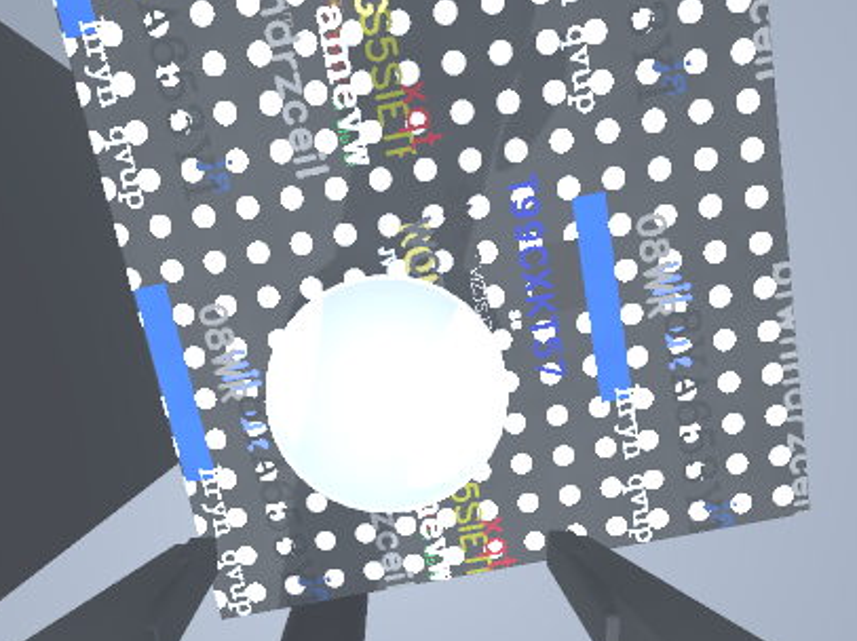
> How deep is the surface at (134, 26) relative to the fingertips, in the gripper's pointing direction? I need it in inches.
~12.2 inches
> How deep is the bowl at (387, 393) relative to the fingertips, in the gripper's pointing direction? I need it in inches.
~11.7 inches
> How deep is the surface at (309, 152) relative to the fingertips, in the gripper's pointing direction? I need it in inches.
~12.0 inches
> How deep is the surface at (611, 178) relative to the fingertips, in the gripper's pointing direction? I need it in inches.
~11.8 inches
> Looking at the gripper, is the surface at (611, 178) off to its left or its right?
right
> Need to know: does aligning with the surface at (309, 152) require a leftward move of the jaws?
yep
